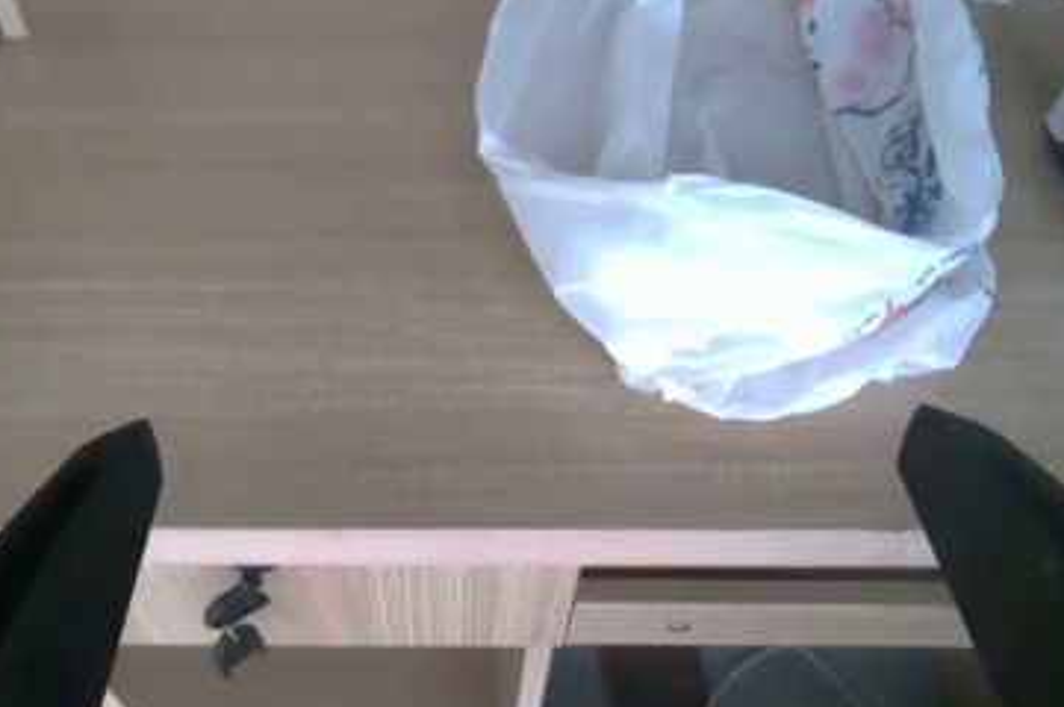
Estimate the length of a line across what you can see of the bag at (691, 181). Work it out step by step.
Real size ≈ 20.2 cm
Endpoints: (499, 181), (1000, 181)
Size in pixels = 1000 - 499 = 501 px
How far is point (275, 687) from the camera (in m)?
0.962
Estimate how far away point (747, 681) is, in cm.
106.9
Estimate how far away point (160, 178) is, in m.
0.485
